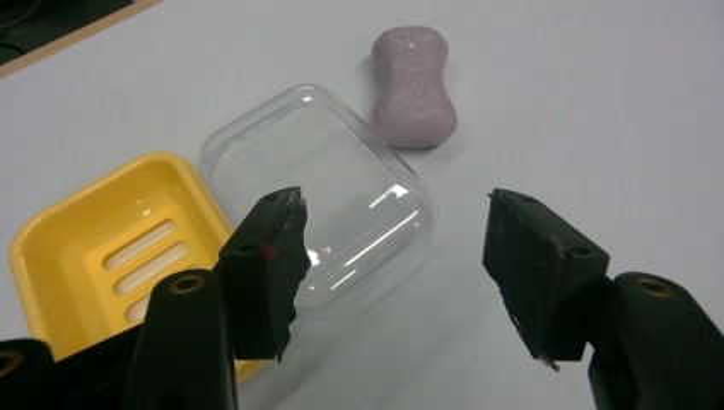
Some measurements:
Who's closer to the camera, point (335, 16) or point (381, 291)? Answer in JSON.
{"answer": "point (381, 291)"}
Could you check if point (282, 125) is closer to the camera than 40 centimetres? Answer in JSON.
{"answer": true}
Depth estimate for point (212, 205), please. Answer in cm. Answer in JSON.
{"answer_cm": 18.4}
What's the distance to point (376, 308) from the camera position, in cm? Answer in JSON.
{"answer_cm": 18.9}
